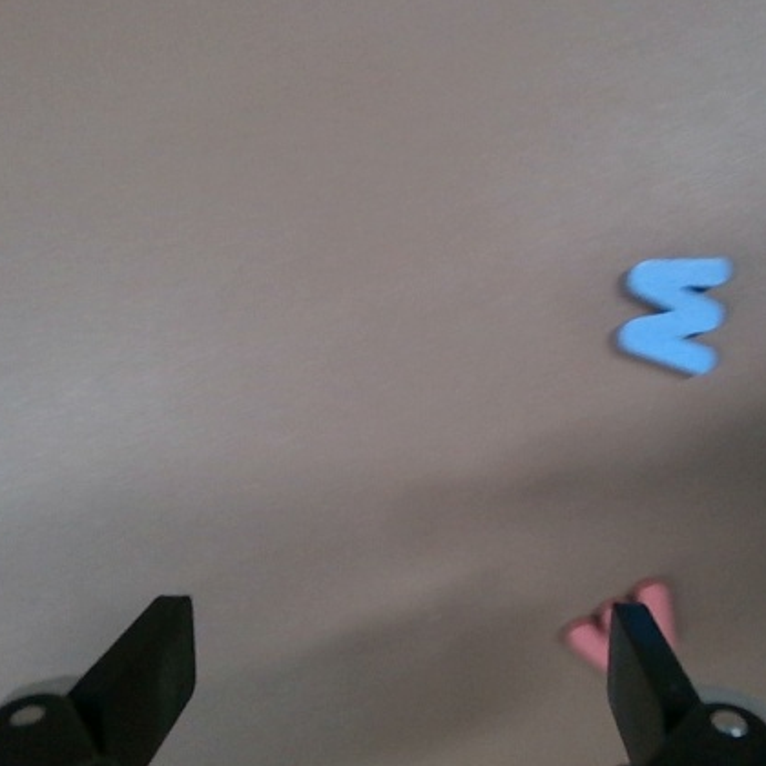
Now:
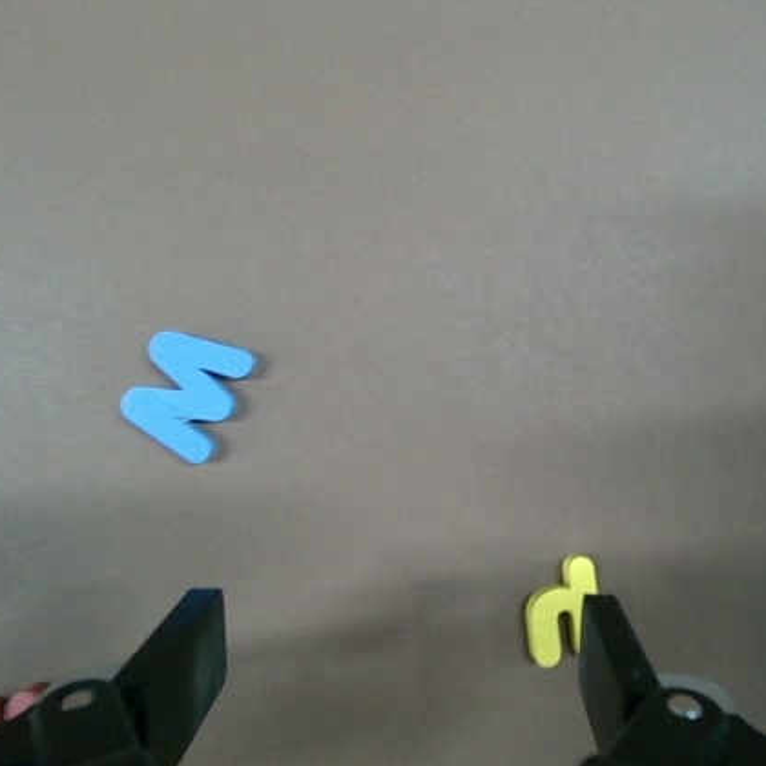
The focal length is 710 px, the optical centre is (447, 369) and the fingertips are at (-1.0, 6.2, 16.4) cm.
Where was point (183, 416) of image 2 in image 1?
[680, 334]
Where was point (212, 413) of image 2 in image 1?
[704, 324]
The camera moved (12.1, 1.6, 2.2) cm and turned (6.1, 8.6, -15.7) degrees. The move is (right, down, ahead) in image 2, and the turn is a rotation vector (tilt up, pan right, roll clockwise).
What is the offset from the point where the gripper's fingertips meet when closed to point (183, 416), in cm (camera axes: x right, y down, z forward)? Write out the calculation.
Same point in image 1: (680, 334)
Lens distortion: small
With the camera's turn undone = (680, 334) rotated by (-6.1, -8.6, 15.7) degrees = (559, 457)
Disparity in x = 559 - 183 = 376 px
Pixels from centre = 559 - 447 = 112 px
Depth = (focal length * move right - pixels from centre * move ahead) / disparity = (710 * 12.1 - 112 * 2.2) / 376 = (8591 - 246.4) / 376 = 8344.6 / 376 = 22.2 cm
Right of the camera = (x - centre x) * depth / focal length = (183 - 447) * 22.2 / 710 = -8.3 cm
Down from the camera = (y - centre y) * depth / focal length = (416 - 369) * 22.2 / 710 = 1.5 cm
From the fingertips = (right, down, depth) - fingertips = (-8.3, 1.5, 22.2) - (-1.0, 6.2, 16.4) = (-7.3, -4.7, 5.8) cm
Between the fingers? no
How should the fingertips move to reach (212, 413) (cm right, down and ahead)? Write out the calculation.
Same point in image 1: (704, 324)
Lens distortion: small
With the camera's turn undone = (704, 324) rotated by (-6.1, -8.6, 15.7) degrees = (583, 454)
Disparity in x = 583 - 212 = 371 px
Pixels from centre = 583 - 447 = 136 px
Depth = (focal length * move right - pixels from centre * move ahead) / disparity = (710 * 12.1 - 136 * 2.2) / 371 = (8591 - 299.2) / 371 = 8291.8 / 371 = 22.3 cm
Right of the camera = (x - centre x) * depth / focal length = (212 - 447) * 22.3 / 710 = -7.4 cm
Down from the camera = (y - centre y) * depth / focal length = (413 - 369) * 22.3 / 710 = 1.4 cm
From the fingertips = (right, down, depth) - fingertips = (-7.4, 1.4, 22.3) - (-1.0, 6.2, 16.4) = (-6.4, -4.8, 5.9) cm
Between the fingers? no
